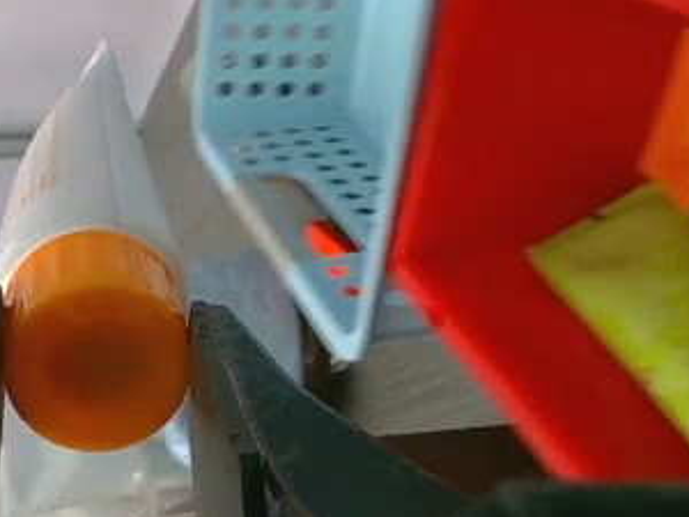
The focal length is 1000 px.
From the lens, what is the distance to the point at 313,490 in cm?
7.7

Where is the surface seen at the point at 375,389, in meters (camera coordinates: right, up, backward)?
(0.012, -0.066, -0.522)

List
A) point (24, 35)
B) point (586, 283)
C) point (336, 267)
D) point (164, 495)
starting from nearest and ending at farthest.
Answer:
point (586, 283), point (336, 267), point (164, 495), point (24, 35)

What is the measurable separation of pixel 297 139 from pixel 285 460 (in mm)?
410

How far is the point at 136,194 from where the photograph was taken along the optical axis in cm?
16.0

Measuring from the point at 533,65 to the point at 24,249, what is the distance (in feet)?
0.619

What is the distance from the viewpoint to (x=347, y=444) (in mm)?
90

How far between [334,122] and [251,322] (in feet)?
0.361

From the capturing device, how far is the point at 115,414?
0.437ft

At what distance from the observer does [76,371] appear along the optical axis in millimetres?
130

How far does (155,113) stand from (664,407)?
74.3cm

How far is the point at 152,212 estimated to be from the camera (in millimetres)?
158

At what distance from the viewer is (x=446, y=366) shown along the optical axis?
457 millimetres

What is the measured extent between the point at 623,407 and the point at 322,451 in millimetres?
196

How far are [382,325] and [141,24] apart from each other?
593mm

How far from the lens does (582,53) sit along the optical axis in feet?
0.982

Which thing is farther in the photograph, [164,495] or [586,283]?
[164,495]

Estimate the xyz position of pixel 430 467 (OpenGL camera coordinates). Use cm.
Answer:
(2.6, -6.9, -34.6)

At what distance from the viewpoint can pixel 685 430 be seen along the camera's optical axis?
240 mm

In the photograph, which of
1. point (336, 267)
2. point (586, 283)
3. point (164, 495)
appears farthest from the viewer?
point (164, 495)

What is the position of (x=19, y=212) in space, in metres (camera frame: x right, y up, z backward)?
(-0.053, 0.007, -0.157)

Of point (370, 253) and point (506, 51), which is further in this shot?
point (370, 253)
